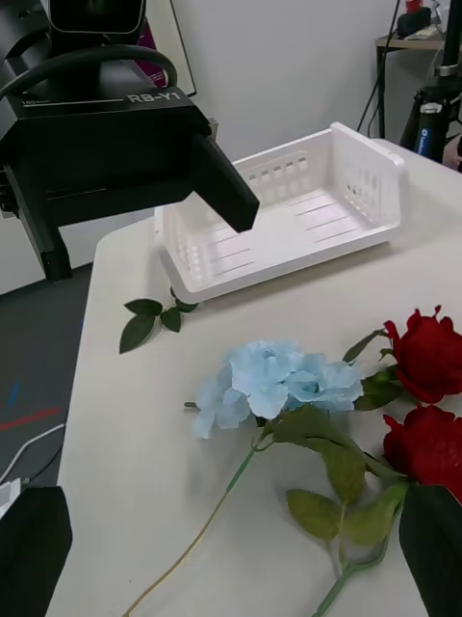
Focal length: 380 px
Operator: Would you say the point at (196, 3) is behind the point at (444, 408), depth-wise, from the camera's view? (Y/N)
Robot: Y
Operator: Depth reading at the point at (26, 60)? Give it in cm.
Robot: 20.4 cm
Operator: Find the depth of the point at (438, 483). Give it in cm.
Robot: 27.9 cm
